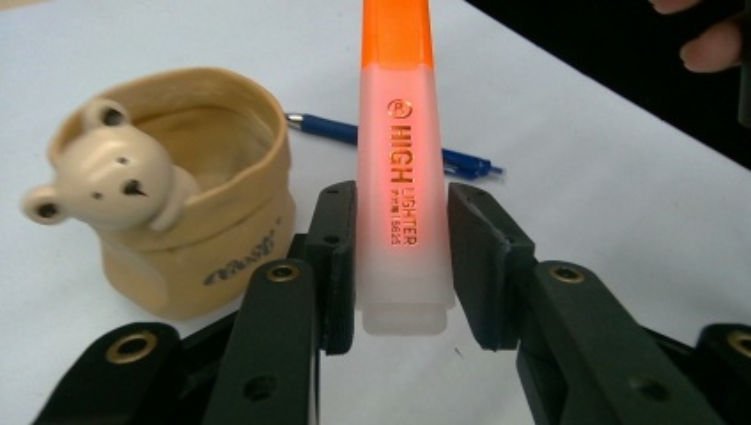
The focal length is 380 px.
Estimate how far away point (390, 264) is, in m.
0.093
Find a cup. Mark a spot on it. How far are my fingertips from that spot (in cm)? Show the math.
Where the fingertips would meet: pixel (410, 234), depth ≈ 11.2 cm
Cup: pixel (195, 220), depth ≈ 12.3 cm
Ahead = object depth − fingertip depth = 12.3 − 11.2 = 1.1 cm
Right of the fingertips ≈ -6.8 cm
Down from the fingertips ≈ -0.4 cm
Distance = √(ahead² + right² + down²) = √(1.1² + (-6.8)² + (-0.4)²) = 6.9 cm
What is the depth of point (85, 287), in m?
0.174
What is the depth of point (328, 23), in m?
0.326
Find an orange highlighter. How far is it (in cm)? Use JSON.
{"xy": [397, 167], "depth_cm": 9.9}
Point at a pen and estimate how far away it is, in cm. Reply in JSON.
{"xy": [337, 130], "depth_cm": 24.4}
